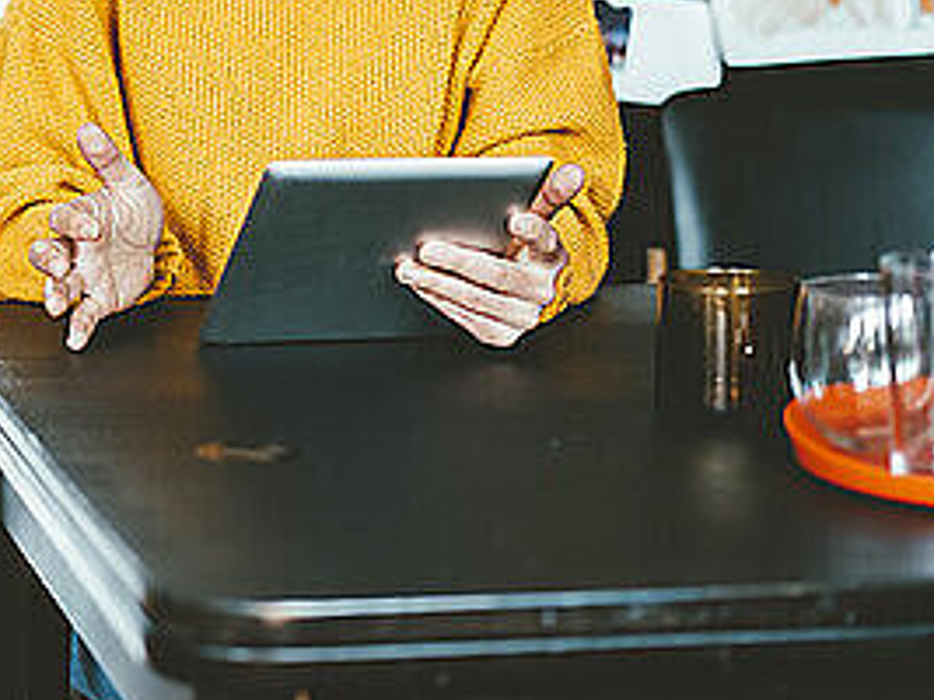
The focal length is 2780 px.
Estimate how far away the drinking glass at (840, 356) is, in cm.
153.7
